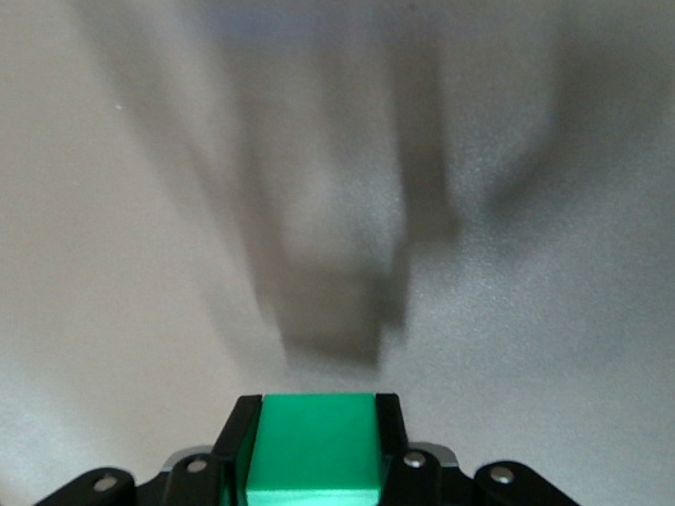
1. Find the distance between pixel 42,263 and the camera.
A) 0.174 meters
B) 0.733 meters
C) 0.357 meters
A
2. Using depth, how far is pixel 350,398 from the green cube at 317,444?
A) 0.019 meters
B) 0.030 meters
A
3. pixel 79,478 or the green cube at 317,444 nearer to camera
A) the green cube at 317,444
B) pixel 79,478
B
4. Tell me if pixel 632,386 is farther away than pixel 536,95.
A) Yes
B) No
A
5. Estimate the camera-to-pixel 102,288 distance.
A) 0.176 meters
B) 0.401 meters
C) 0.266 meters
A
